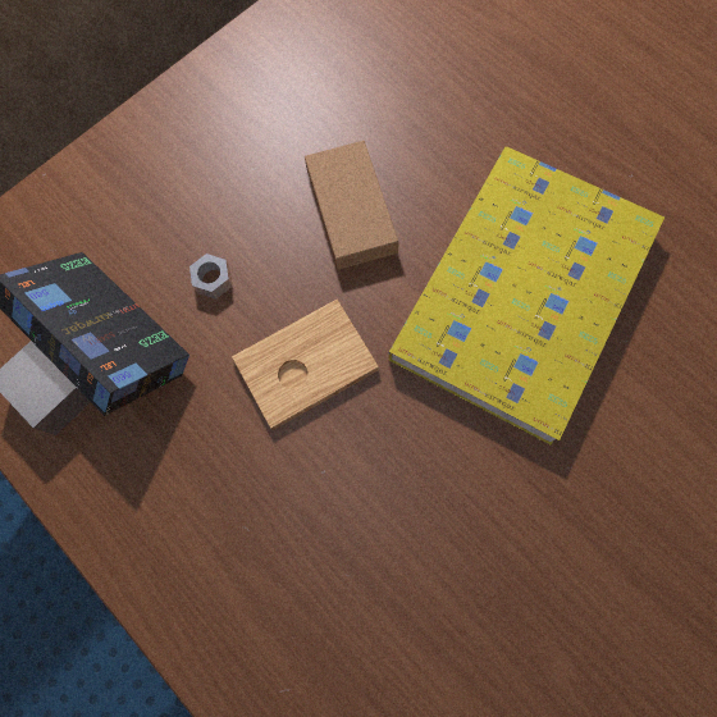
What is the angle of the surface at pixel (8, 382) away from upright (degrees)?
90
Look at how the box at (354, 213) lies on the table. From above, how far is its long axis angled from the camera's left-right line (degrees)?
74
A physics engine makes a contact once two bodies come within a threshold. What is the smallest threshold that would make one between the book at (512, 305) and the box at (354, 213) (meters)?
0.040
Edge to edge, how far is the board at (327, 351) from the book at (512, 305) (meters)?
0.012
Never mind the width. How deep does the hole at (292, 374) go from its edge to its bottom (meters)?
0.006
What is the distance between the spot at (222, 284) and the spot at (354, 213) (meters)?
0.131
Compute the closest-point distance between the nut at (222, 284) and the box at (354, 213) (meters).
0.092
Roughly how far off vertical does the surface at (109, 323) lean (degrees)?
51
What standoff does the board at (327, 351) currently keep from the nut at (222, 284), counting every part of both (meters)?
0.059
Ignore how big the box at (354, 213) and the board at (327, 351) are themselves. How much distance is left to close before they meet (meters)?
0.031
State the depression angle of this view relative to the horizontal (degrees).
74
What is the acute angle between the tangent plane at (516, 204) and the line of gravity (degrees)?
90
